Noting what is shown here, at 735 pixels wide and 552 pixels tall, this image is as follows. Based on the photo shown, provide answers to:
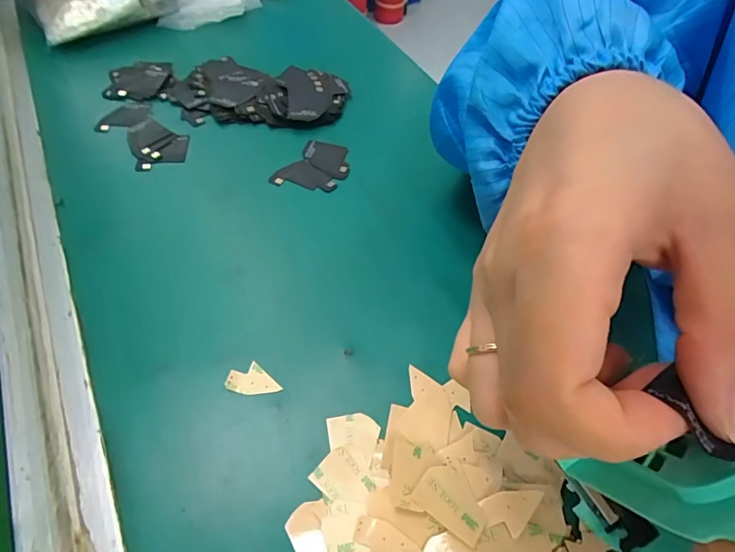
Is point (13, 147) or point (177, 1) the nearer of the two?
point (13, 147)

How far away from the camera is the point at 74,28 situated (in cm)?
37.6

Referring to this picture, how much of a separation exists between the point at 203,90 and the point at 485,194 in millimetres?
263

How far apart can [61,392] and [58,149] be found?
0.619 ft

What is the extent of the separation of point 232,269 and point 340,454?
0.468 feet

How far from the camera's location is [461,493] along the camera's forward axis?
0.18m

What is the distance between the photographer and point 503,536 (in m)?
0.17

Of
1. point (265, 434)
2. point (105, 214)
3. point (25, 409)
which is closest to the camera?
point (25, 409)

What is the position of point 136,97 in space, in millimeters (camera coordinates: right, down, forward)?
(-179, -138, 344)

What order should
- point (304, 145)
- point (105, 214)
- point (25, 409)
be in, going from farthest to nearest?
point (304, 145) → point (105, 214) → point (25, 409)

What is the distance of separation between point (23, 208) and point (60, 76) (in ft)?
0.48

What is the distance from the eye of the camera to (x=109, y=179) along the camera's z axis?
0.973ft

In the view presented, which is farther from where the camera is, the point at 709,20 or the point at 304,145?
the point at 304,145

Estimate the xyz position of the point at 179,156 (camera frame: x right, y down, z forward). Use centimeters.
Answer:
(-13.1, -8.4, 31.0)

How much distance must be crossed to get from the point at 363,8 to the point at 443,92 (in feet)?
6.71

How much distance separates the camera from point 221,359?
0.857ft

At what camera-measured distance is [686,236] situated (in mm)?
109

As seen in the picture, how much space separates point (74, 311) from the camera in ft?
0.79

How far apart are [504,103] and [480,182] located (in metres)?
0.03

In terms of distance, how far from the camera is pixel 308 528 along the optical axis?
0.595 feet

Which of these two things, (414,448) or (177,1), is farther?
(177,1)

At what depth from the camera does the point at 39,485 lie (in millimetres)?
188

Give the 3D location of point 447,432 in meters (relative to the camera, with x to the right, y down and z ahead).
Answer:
(0.038, 0.073, 0.209)
